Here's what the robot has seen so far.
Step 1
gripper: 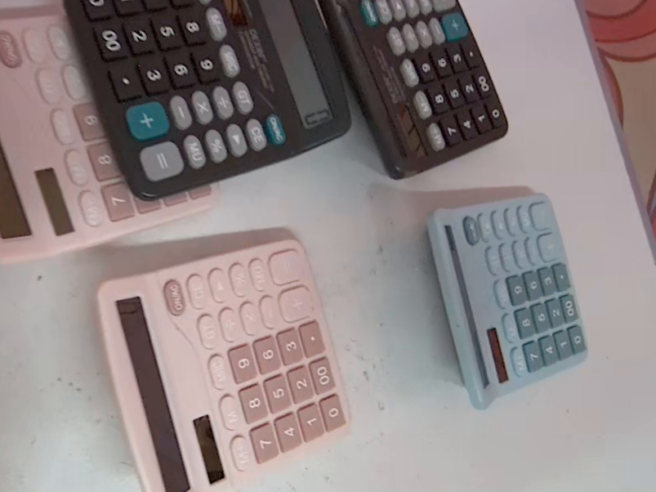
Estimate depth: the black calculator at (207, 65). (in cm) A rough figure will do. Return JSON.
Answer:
{"estimate_cm": 32}
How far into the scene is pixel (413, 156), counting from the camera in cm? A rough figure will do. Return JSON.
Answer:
{"estimate_cm": 39}
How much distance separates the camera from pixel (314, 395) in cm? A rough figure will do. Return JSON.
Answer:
{"estimate_cm": 33}
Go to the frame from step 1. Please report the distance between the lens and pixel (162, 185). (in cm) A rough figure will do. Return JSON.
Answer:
{"estimate_cm": 29}
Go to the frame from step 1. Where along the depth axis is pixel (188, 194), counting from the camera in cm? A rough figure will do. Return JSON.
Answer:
{"estimate_cm": 32}
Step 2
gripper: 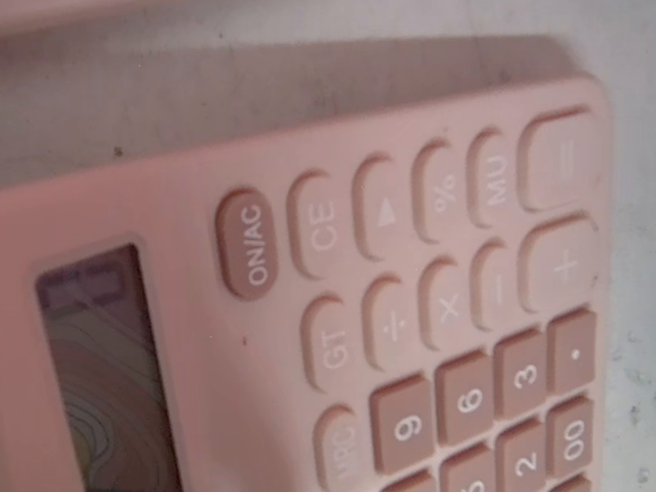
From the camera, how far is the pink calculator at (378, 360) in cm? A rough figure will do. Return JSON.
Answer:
{"estimate_cm": 11}
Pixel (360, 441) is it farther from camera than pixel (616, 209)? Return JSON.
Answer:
{"estimate": false}
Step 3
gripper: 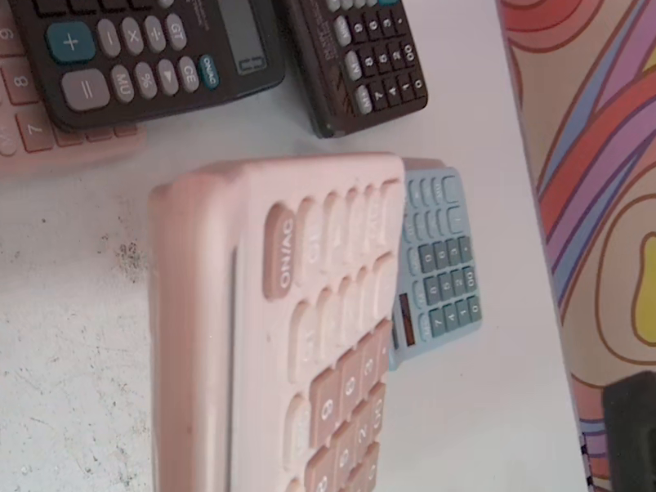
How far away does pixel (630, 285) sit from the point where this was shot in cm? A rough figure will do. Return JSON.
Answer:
{"estimate_cm": 59}
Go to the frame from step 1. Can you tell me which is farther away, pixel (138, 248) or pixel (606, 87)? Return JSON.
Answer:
{"estimate": "pixel (606, 87)"}
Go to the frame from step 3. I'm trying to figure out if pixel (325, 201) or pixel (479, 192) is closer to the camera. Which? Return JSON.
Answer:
{"estimate": "pixel (325, 201)"}
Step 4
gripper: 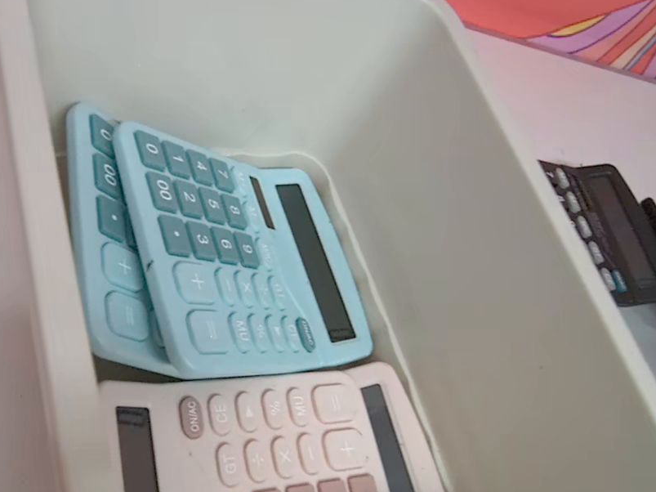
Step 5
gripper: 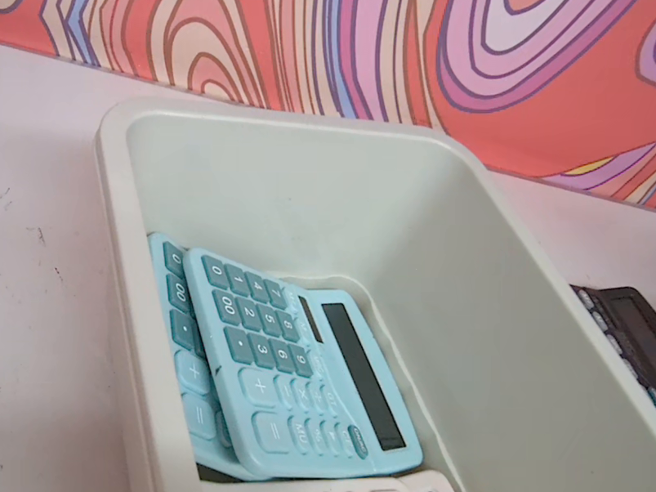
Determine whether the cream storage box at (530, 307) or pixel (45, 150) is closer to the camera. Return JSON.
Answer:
{"estimate": "cream storage box at (530, 307)"}
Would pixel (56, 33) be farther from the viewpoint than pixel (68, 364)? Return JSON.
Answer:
{"estimate": true}
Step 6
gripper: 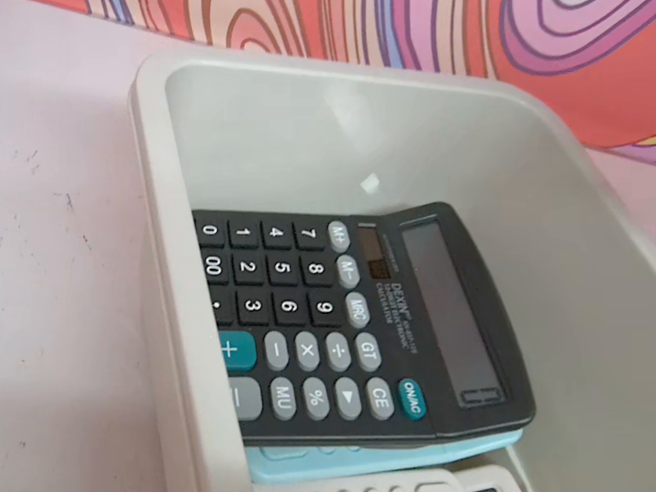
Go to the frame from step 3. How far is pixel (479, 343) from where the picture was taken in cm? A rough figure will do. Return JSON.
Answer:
{"estimate_cm": 48}
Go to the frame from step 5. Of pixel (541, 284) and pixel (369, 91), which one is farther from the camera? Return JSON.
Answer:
{"estimate": "pixel (369, 91)"}
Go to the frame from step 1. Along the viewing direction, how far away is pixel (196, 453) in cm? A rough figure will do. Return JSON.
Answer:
{"estimate_cm": 27}
